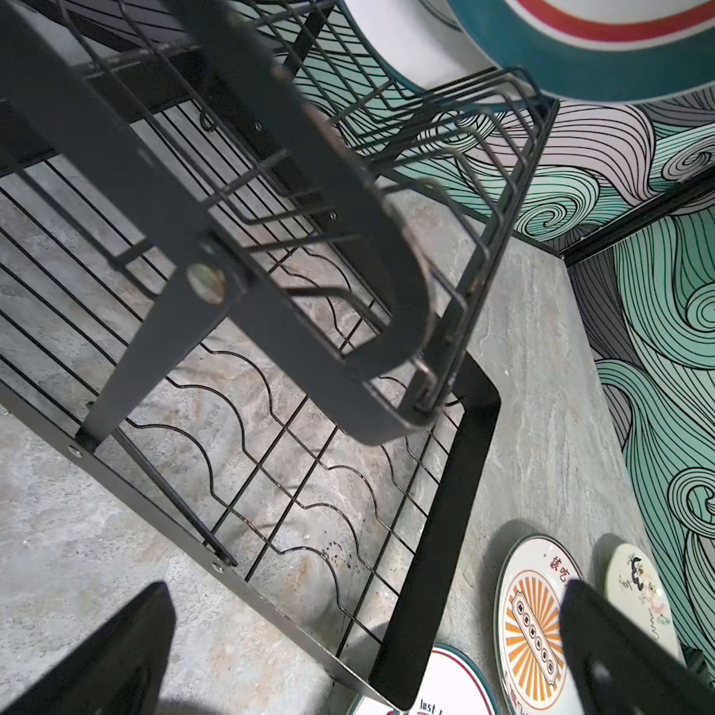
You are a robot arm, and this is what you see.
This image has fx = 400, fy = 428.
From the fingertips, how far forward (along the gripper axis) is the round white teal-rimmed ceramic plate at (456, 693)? Along the gripper's pointing direction, the round white teal-rimmed ceramic plate at (456, 693) lies ahead of the fingertips by 128mm.
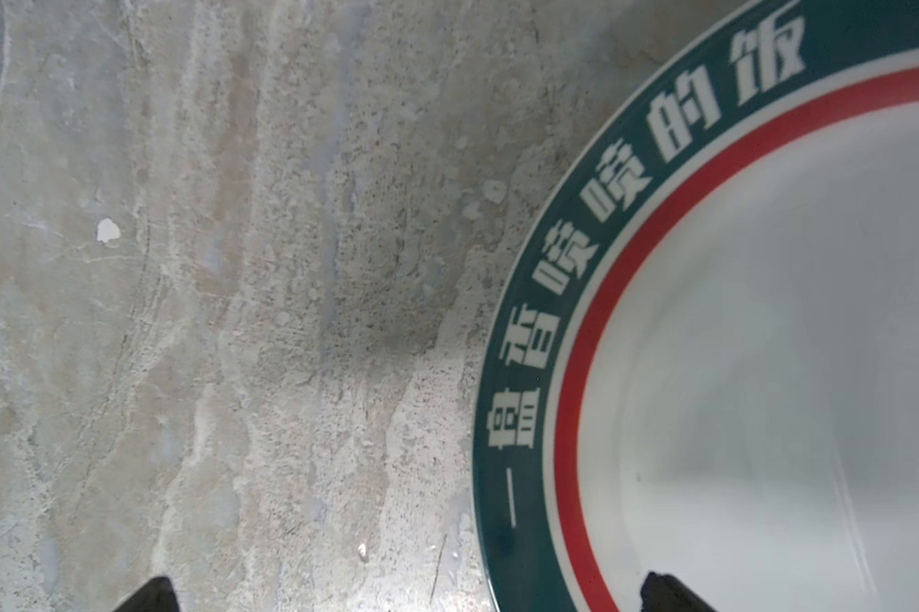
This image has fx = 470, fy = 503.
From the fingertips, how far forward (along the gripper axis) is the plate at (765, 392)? Along the gripper's pointing direction, the plate lies ahead of the fingertips by 40mm.
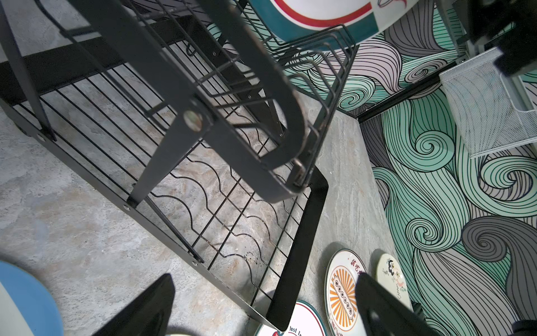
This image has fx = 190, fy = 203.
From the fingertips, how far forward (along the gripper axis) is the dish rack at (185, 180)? Along the gripper's pointing direction, the dish rack at (185, 180) lies ahead of the fingertips by 191mm.
